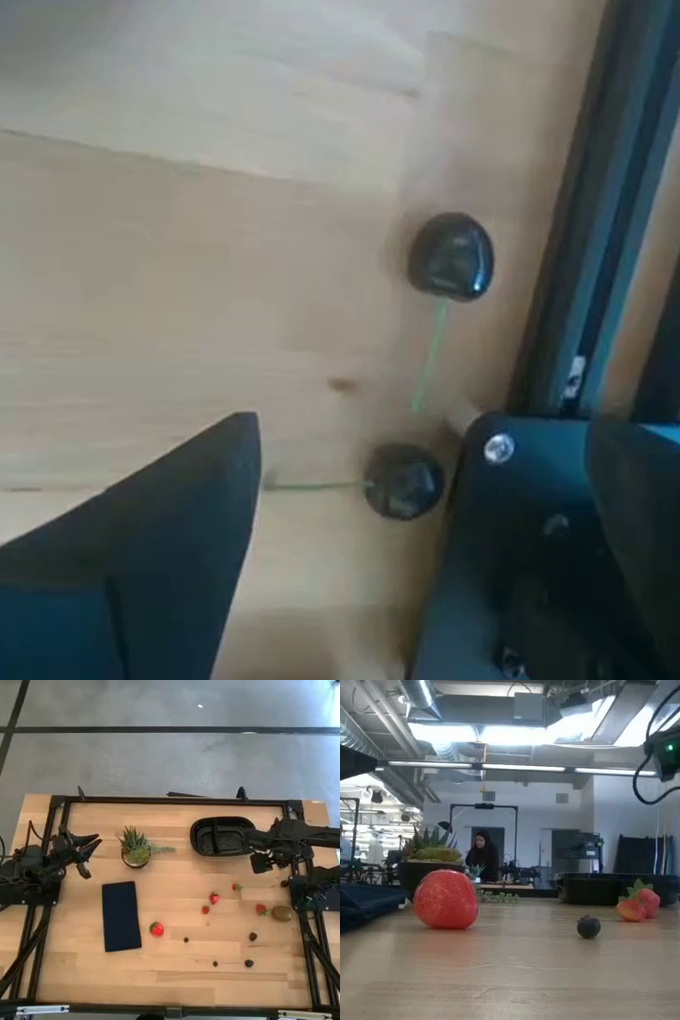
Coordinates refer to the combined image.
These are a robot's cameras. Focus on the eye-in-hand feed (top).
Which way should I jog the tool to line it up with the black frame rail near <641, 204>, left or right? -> I'd say right.
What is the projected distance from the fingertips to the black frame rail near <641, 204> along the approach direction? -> Looks like 9.0 cm.
